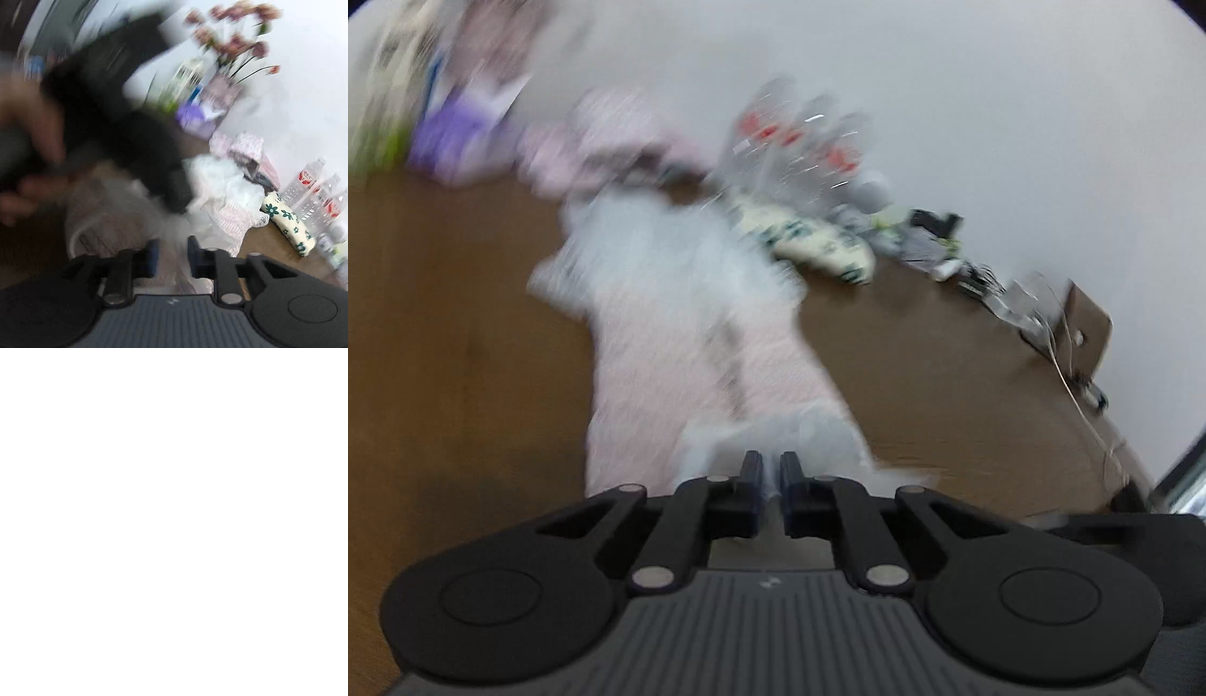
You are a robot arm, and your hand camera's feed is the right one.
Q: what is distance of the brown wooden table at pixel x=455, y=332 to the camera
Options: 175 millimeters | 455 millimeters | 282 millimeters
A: 175 millimeters
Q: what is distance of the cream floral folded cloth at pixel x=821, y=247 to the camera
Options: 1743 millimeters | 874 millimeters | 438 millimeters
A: 438 millimeters
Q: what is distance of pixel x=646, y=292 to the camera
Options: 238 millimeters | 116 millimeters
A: 238 millimeters
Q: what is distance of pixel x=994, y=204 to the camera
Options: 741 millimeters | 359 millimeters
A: 741 millimeters
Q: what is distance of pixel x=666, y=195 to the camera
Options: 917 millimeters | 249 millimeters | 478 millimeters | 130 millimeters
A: 478 millimeters
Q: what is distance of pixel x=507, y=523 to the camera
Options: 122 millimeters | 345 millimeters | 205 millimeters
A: 122 millimeters
